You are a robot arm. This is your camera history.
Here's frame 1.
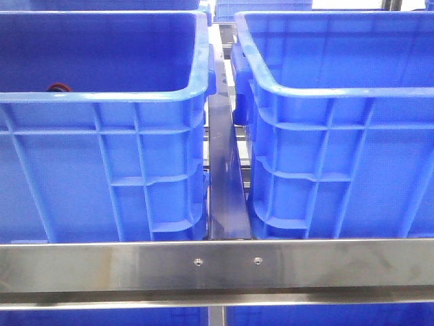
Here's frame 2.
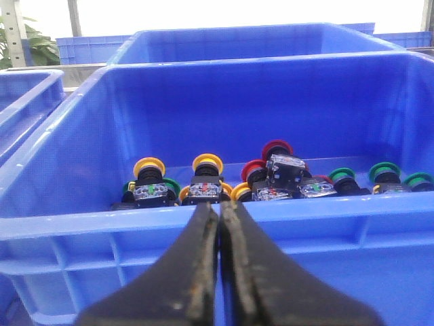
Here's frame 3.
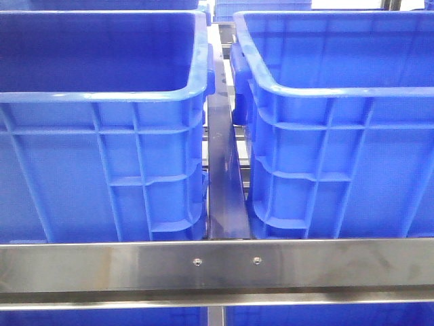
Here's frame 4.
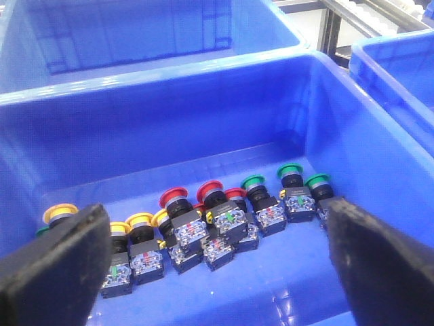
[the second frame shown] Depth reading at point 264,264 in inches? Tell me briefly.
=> Depth: 2.9 in.
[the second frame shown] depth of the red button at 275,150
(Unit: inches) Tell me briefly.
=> It's roughly 15.6 in from the lens.
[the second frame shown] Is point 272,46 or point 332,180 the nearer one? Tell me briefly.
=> Should be point 332,180.
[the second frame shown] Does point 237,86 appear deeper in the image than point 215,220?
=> Yes
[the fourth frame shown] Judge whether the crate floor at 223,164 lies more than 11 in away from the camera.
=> Yes
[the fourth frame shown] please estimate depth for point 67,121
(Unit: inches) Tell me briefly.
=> Estimated at 15.9 in.
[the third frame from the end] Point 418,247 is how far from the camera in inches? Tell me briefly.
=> 7.4 in from the camera.
